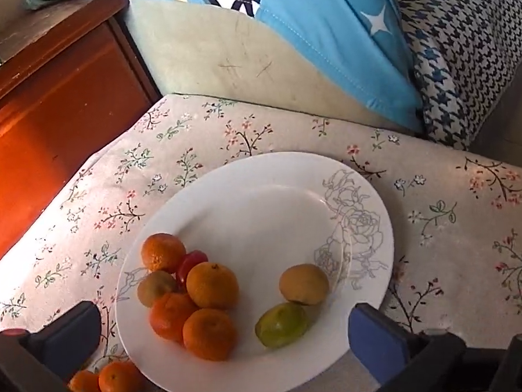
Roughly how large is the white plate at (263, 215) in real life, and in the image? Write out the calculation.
True size ≈ 19.8 cm
Edge pixels: (134, 360), (378, 196)
Apparent size = √((378 - 134)² + (360 - 196)²) = 294 px
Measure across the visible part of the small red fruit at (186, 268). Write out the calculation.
True size ≈ 2.6 cm
Edge pixels: (177, 278), (202, 252)
Apparent size = √((202 - 177)² + (278 - 252)²) = 36 px
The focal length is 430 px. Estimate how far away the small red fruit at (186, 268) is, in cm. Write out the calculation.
Depth = focal length × true size / apparent size = 430 × 2.6 / 36 = 31.1 cm
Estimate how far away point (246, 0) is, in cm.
33.0
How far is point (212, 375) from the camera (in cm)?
24.6
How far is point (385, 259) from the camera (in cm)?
24.7
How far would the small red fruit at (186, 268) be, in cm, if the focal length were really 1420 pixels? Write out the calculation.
Depth = focal length × true size / apparent size = 1420 × 2.6 / 36 = 102.6 cm
